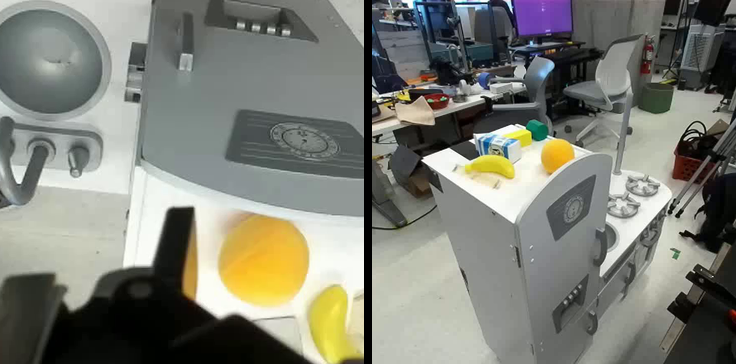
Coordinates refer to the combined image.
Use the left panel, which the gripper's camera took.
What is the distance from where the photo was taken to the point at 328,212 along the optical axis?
405mm

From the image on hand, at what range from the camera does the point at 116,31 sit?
2.282 feet

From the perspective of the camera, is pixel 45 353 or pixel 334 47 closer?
pixel 45 353

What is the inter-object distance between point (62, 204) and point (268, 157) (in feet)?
3.565

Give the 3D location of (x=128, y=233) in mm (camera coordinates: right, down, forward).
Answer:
(-39, 39, 464)

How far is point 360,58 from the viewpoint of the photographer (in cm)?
67.9

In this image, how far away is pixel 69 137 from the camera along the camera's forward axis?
2.521ft

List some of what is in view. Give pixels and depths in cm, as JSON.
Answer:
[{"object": "plushie", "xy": [264, 260], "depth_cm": 42.1}, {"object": "sink", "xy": [46, 58], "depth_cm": 73.1}]

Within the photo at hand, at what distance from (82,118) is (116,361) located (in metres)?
0.672

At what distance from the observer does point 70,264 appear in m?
1.587

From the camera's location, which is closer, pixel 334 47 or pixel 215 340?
pixel 215 340

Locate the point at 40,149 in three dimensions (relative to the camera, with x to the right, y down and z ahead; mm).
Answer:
(-166, -40, 748)

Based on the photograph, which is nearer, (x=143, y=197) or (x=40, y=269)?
(x=143, y=197)

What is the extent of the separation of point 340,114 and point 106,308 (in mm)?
461

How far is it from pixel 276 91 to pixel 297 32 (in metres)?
0.196

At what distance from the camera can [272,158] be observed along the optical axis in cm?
45.3

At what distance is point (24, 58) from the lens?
726mm

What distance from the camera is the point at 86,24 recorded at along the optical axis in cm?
69.5
